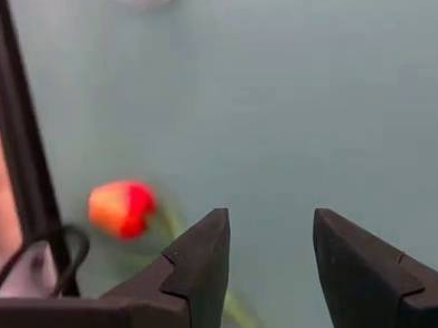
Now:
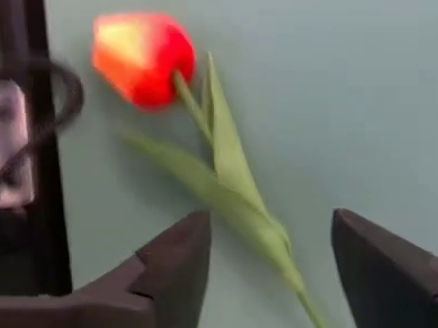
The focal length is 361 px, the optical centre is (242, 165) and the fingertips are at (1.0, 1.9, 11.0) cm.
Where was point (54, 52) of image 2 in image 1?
[64, 218]
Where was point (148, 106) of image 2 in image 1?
[129, 237]
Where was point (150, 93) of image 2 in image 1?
[130, 229]
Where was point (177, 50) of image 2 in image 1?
[143, 201]
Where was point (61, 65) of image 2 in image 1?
[70, 225]
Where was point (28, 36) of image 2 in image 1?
[45, 211]
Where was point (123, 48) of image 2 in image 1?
[109, 205]
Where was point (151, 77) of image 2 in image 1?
[129, 219]
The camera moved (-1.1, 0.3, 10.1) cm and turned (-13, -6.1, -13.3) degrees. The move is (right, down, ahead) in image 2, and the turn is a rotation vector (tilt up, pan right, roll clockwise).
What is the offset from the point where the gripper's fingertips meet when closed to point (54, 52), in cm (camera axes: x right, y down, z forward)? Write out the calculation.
In image 1: (64, 218)
Lens distortion: small
Without the rotation = (64, 218) rotated by (13, 6.1, 13.3) degrees = (111, 99)
Disparity in x = 111 - 54 = 57 px
Pixels from centre = 111 - 242 = -131 px
Depth = (focal length × move right - pixels from centre × move ahead) / disparity = (361 × (-1.1) - (-131) × 10.1) / 57 = (-397.1 - (-1323.1)) / 57 = 926 / 57 = 16.2 cm
Right of the camera = (x - centre x) × depth / focal length = (54 - 242) × 16.2 / 361 = -8.4 cm
Down from the camera = (y - centre y) × depth / focal length = (52 - 165) × 16.2 / 361 = -5.1 cm
From the fingertips = (right, down, depth) - fingertips = (-8.4, -5.1, 16.2) - (1.0, 1.9, 11.0) = (-9.4, -7.0, 5.2) cm
Between the fingers? no
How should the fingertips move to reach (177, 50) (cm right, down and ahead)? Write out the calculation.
In image 1: (143, 201)
Lens distortion: small
Without the rotation = (143, 201) rotated by (13, 6.1, 13.3) degrees = (186, 100)
Disparity in y = 100 - 50 = 50 px
Pixels from centre = 100 - 165 = -65 px
Depth = (focal length × move down - pixels from centre × move ahead) / disparity = (361 × 0.3 - (-65) × 10.1) / 50 = (108.3 - (-656.5)) / 50 = 764.8 / 50 = 15.3 cm
Right of the camera = (x - centre x) × depth / focal length = (177 - 242) × 15.3 / 361 = -2.8 cm
Down from the camera = (y - centre y) × depth / focal length = (50 - 165) × 15.3 / 361 = -4.9 cm
From the fingertips = (right, down, depth) - fingertips = (-2.8, -4.9, 15.3) - (1.0, 1.9, 11.0) = (-3.8, -6.8, 4.3) cm
Between the fingers? no
